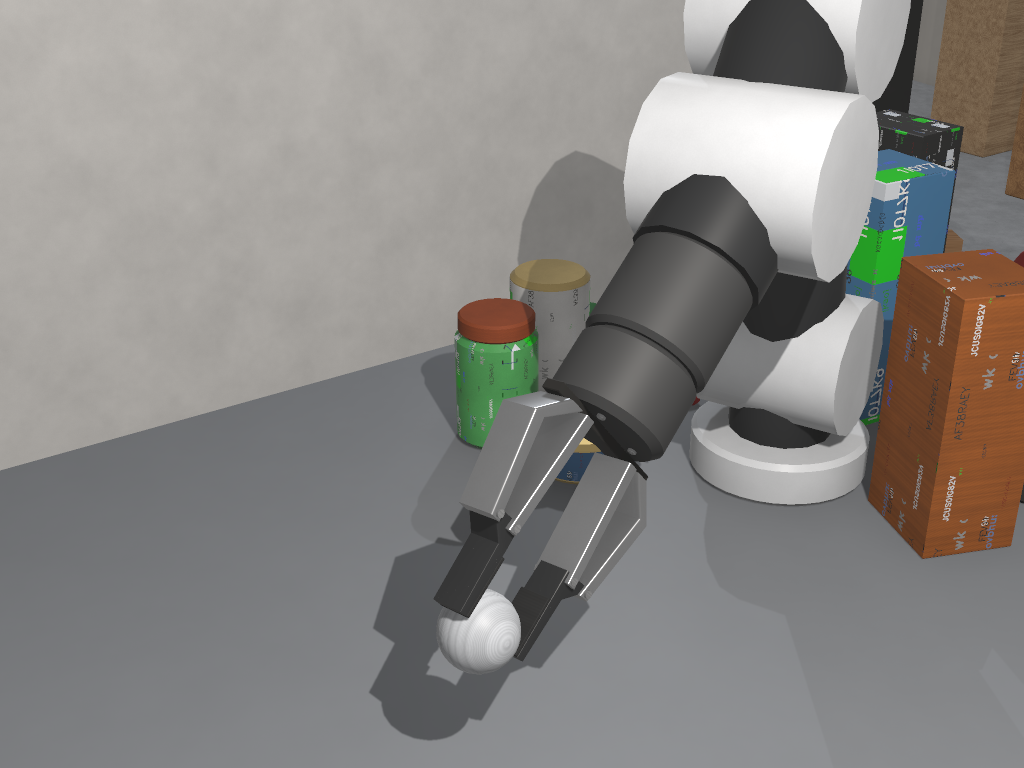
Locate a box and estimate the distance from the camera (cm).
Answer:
[953, 404], 81.1 cm

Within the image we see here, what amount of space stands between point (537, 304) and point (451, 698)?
0.37 metres

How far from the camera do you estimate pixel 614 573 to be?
85.0 cm

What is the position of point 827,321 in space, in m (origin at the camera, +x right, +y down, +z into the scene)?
(0.222, -0.044, 0.883)

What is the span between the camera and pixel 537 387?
39.39 inches

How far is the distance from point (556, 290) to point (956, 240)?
58.4cm

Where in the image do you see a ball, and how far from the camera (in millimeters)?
[480, 635], 611 millimeters

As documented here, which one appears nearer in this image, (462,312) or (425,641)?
(425,641)

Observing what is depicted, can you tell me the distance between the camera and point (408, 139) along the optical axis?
1.45 meters

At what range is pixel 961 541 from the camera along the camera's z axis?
0.86m

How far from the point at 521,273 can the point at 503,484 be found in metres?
0.43

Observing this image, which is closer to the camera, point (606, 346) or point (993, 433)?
point (606, 346)

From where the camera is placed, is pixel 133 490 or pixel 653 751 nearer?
pixel 653 751

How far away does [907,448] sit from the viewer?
34.09 inches

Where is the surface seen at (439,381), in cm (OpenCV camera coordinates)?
(-6.5, -0.2, 111.9)

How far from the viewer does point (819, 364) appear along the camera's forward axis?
0.88 m

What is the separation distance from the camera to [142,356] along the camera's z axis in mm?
1355

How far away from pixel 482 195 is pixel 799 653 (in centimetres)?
88.6

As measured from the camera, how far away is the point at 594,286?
1.70 metres
